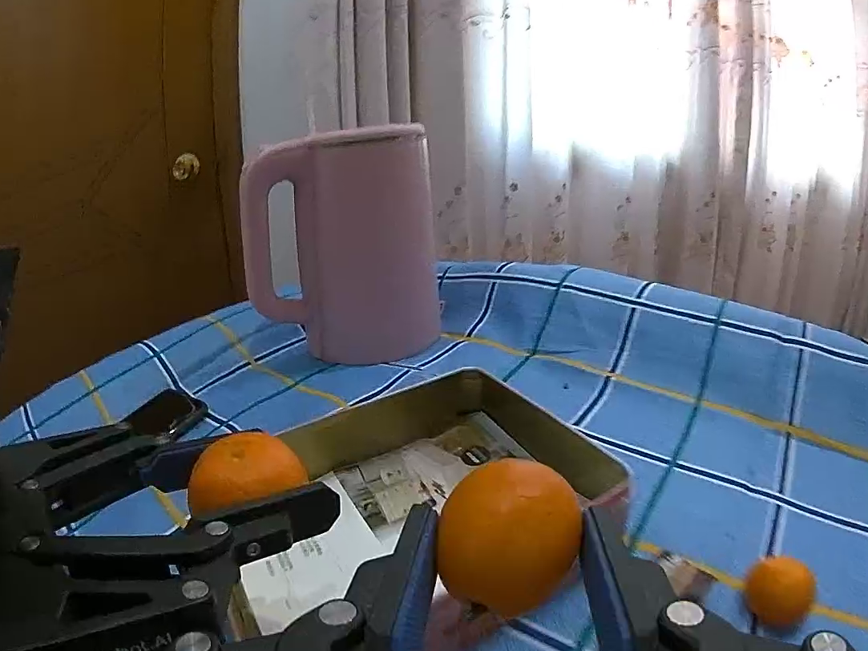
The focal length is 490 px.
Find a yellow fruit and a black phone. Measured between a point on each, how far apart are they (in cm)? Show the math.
Yellow fruit: at (510, 521), depth ~ 10.5 cm
Black phone: at (172, 413), depth ~ 34.9 cm
Gap across the image ~ 28.5 cm
Depth gap = 34.9 - 10.5 = 24.4 cm
Total distance = sqrt(gap across the image**2 + depth gap**2) = sqrt(28.5**2 + 24.4**2) = 37.5 cm
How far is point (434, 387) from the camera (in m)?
0.32
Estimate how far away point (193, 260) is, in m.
0.91
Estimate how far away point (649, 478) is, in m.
0.30
